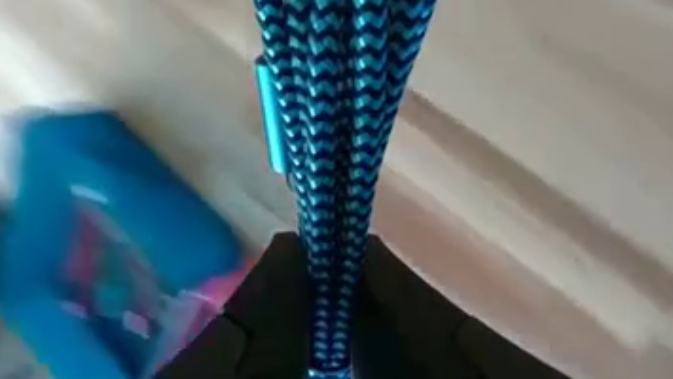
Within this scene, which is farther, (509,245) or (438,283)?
(438,283)

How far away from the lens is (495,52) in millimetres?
269

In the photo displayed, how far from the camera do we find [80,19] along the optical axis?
0.422 metres

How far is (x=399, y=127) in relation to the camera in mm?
312

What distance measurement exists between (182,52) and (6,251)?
28.8cm

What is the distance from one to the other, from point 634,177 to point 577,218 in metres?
0.031

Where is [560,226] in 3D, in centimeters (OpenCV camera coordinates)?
(10.0, 1.6, 28.6)

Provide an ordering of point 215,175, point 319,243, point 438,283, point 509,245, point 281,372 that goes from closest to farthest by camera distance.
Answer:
1. point 281,372
2. point 319,243
3. point 509,245
4. point 438,283
5. point 215,175

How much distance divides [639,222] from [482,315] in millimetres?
96

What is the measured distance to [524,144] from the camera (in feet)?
0.917

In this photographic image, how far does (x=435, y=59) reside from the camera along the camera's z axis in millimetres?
286

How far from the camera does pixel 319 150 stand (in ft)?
0.277

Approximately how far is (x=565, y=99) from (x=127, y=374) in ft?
1.514

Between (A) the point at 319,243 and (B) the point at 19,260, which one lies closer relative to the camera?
(A) the point at 319,243

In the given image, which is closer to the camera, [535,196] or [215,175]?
[535,196]

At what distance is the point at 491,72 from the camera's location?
0.900ft

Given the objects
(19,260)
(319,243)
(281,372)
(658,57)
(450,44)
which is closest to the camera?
(281,372)

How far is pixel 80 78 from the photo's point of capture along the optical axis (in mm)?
449

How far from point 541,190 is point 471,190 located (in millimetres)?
33

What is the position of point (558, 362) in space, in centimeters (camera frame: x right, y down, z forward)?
(10.8, 8.5, 31.6)

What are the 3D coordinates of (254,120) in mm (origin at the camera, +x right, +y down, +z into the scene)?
(-49, -42, 364)

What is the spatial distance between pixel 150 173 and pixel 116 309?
0.663 ft

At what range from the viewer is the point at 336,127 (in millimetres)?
84
